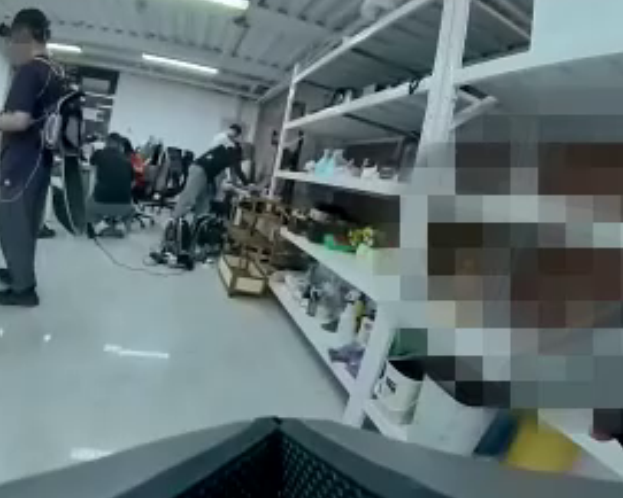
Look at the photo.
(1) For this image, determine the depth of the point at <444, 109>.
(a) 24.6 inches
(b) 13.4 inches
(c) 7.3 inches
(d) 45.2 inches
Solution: d
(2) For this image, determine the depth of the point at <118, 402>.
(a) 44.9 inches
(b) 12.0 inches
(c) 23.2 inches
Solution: a
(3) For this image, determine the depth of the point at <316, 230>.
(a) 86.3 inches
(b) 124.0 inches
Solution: a
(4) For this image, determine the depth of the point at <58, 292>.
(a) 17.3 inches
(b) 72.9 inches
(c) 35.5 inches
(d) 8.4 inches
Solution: b
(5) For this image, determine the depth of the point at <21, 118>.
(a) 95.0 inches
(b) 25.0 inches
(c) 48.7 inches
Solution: c
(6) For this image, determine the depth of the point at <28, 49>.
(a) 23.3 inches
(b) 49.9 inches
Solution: b
